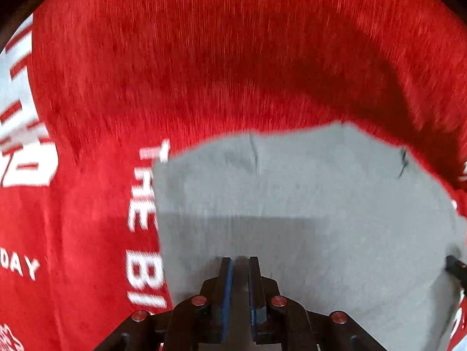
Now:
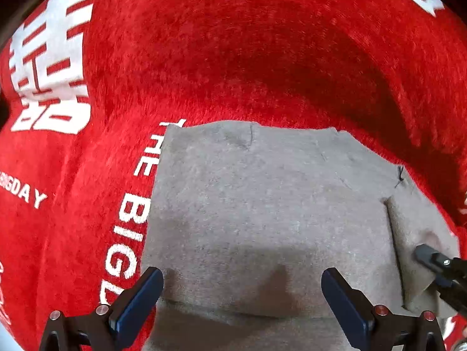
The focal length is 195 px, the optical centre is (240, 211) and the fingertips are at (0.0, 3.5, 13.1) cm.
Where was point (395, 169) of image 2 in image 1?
[398, 154]
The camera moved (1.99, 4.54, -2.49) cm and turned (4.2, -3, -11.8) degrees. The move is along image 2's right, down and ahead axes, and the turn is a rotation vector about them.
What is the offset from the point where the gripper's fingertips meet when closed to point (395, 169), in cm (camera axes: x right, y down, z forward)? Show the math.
Same point in image 1: (398, 154)
Lens distortion: too large to triangulate
Depth by eye: about 21.5 cm
Right of the camera: about 22.8 cm
Down from the camera: about -6.3 cm
Offset = (right, down, depth) - fingertips = (22.8, -6.3, 21.5) - (0.0, 3.5, 13.1) = (22.8, -9.8, 8.4) cm
Between the fingers? no
